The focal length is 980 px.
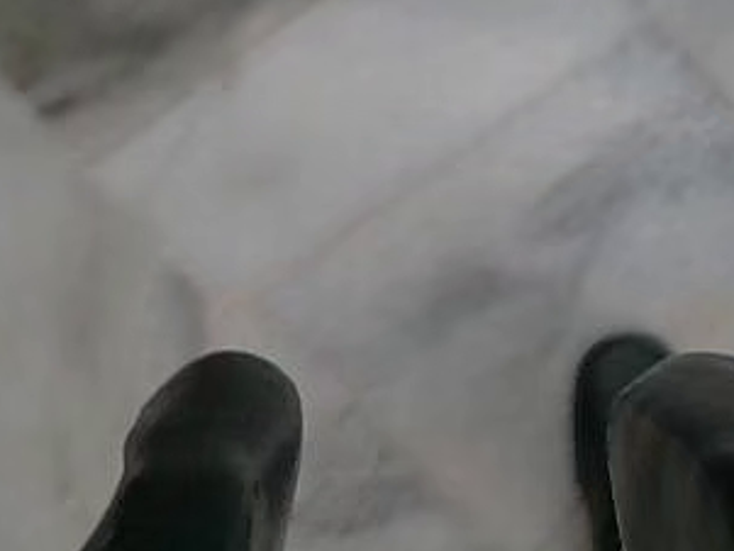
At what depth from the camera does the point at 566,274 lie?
1.931 ft

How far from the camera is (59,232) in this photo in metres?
0.622

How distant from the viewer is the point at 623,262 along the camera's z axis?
0.586 meters

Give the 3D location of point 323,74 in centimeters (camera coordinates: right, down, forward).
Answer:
(-2.6, -11.8, 59.8)

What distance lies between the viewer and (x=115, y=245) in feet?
2.029

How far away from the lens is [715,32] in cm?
57.9

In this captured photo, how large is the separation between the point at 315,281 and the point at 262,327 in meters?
0.045

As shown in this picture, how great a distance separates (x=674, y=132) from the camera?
1.907 feet

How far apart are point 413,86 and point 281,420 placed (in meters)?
0.518

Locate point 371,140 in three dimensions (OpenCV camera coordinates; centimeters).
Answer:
(0.3, -7.9, 59.7)

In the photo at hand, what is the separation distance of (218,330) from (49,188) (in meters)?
0.137

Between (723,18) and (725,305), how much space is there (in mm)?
166

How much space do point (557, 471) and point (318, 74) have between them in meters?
0.281

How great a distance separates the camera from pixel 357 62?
23.45 inches

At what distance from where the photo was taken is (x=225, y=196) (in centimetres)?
60.9

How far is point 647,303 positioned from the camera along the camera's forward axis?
58.5cm

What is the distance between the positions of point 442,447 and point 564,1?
0.274 metres

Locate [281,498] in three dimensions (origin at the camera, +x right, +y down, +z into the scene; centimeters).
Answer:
(-0.8, 2.0, 8.7)
